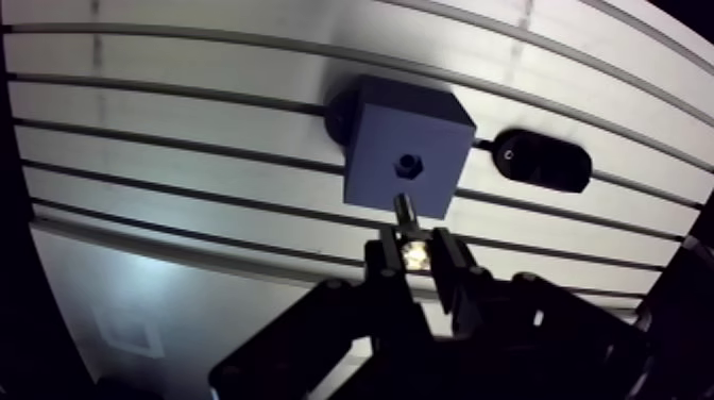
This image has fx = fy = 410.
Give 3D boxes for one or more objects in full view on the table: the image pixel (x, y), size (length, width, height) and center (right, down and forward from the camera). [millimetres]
black oval device: [519, 154]; [97, 41, 28]; [162, -33, 328] mm

